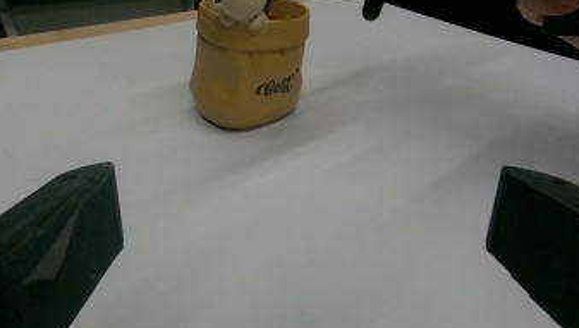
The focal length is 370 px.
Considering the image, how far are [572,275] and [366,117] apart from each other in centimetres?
24.2

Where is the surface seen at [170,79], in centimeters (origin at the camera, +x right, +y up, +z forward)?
(-10.6, 7.5, 32.7)

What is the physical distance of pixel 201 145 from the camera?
9.95 inches

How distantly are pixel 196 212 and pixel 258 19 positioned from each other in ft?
0.396

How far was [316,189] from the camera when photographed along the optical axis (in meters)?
0.230

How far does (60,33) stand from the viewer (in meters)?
0.432

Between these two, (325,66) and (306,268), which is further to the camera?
(325,66)

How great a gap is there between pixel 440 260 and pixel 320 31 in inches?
13.95

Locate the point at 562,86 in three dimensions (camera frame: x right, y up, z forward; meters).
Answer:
(0.281, 0.080, 0.399)

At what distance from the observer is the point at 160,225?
0.192 m

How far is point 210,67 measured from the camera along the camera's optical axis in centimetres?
25.0

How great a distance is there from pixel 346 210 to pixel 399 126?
0.377ft

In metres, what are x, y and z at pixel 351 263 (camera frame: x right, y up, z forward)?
(0.030, -0.049, 0.188)

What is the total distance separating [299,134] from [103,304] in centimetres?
17.1

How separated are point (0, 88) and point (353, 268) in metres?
0.303

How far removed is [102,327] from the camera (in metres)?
0.146

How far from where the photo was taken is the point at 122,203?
0.659ft

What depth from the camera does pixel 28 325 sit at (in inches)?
2.09

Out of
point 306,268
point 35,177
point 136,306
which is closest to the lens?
point 136,306

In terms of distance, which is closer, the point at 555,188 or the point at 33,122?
the point at 555,188

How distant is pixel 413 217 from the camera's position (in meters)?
0.221

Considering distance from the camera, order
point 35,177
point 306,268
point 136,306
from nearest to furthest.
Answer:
point 136,306, point 306,268, point 35,177
